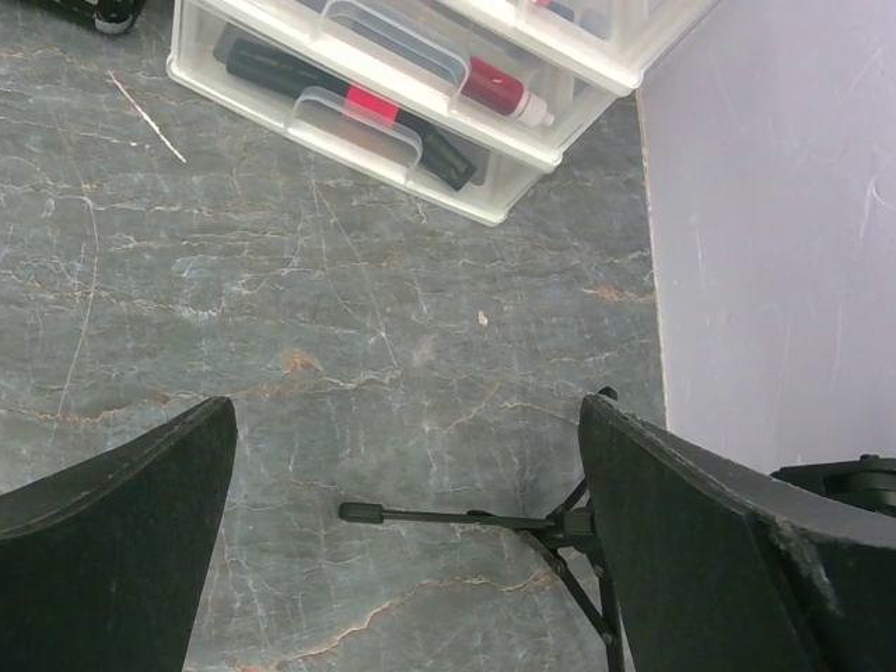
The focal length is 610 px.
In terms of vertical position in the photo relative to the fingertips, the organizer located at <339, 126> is further up.
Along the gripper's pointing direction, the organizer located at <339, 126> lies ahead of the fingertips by 24.9 centimeters.
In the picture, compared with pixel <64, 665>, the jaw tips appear higher.
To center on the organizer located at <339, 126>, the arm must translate left.
